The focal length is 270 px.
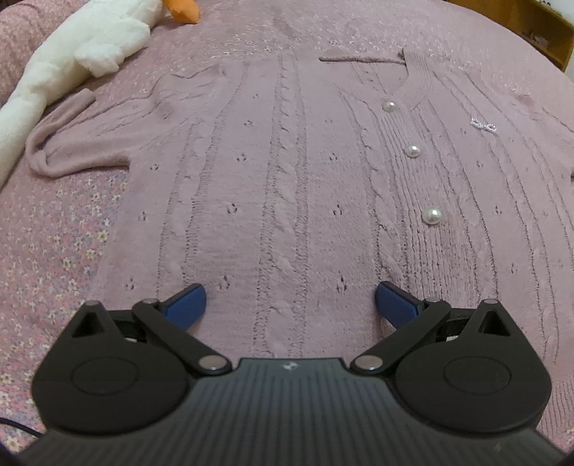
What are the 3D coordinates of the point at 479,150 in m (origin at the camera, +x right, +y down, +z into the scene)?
(0.188, -0.071, 0.209)

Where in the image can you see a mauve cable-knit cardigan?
(280, 172)

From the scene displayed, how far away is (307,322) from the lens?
0.139 m

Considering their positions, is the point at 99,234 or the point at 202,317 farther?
the point at 99,234

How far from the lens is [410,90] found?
0.268m

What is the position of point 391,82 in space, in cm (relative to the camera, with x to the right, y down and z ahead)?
(12.5, -17.3, 28.0)

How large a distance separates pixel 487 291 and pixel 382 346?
12.9 cm

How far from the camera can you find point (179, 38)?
1.445ft

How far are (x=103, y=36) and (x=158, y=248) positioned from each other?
1.682ft

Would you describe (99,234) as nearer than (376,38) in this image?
Yes

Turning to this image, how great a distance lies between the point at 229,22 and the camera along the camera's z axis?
1.556 feet

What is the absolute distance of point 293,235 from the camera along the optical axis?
0.168 m

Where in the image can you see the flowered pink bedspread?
(53, 251)

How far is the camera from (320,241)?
16.5cm

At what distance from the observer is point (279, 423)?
0.041 meters

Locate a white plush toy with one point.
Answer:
(72, 53)

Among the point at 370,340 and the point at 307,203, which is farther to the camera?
the point at 307,203

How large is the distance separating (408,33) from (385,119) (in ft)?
1.254

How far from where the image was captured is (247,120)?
236 millimetres

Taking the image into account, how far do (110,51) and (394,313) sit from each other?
587mm
